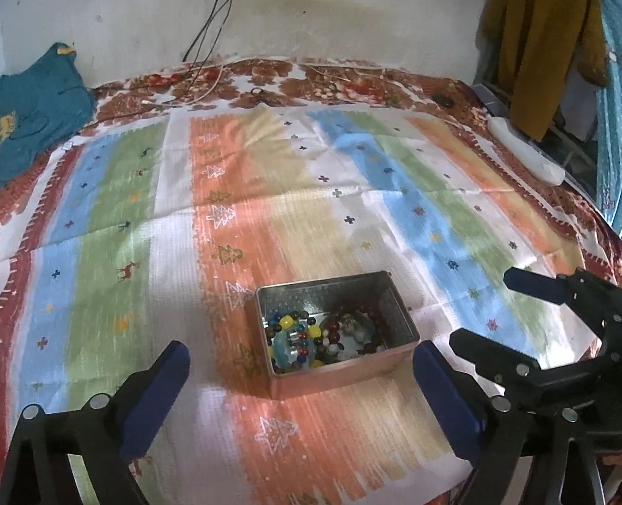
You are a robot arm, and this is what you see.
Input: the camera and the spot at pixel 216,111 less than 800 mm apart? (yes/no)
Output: Yes
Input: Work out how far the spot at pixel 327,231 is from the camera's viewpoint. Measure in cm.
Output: 41.3
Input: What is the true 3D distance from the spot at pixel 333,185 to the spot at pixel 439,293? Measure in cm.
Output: 25.5
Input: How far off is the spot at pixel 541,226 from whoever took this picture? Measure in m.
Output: 0.548
